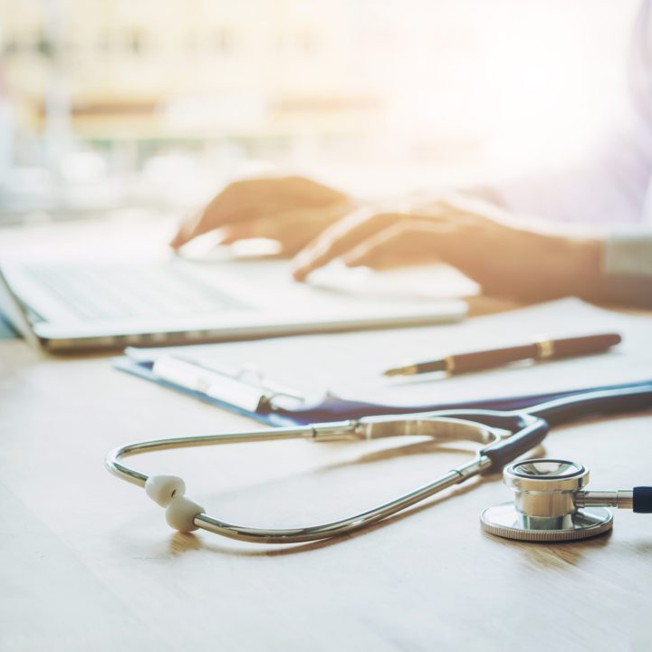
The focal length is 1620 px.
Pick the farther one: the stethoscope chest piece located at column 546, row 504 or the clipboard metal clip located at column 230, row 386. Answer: the clipboard metal clip
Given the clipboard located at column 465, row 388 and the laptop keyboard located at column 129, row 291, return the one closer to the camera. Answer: the clipboard
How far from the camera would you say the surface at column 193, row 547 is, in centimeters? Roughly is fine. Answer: 51 cm
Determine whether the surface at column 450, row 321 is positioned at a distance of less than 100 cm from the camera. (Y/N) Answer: Y
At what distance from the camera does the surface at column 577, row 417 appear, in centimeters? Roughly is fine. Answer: 64 cm
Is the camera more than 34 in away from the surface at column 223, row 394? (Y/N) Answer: N
